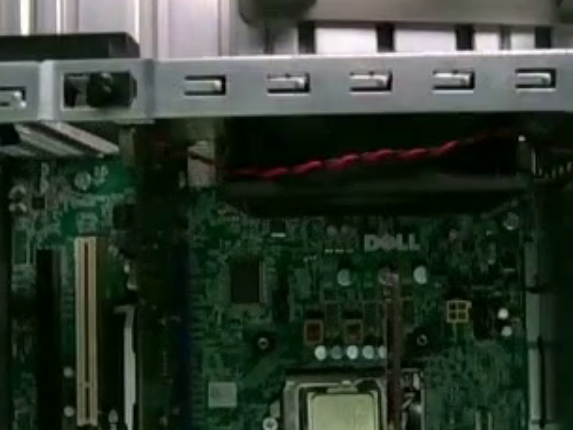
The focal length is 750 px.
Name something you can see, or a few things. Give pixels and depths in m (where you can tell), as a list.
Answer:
- processor socket (344, 425): 0.341 m
- ram (391, 353)

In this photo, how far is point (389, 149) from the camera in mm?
211

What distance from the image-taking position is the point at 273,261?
356 millimetres

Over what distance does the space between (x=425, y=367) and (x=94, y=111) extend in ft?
0.683

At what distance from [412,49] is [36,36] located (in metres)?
0.192

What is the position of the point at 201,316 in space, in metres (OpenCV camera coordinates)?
(-0.039, 0.048, 0.356)

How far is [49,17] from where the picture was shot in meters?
0.386

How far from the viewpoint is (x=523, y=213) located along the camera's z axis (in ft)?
1.147

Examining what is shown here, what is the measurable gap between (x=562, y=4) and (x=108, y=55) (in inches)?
9.27

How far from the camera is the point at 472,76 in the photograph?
198mm

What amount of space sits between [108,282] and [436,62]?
209mm

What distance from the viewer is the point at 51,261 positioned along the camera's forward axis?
357 millimetres

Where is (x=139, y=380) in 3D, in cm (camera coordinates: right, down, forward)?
(-5.5, 6.3, 28.4)

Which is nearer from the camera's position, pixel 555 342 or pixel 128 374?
pixel 128 374

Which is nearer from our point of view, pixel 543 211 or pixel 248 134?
pixel 248 134

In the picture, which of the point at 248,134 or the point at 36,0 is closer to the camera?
the point at 248,134

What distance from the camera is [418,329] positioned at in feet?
1.141

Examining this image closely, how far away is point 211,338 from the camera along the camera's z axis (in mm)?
355
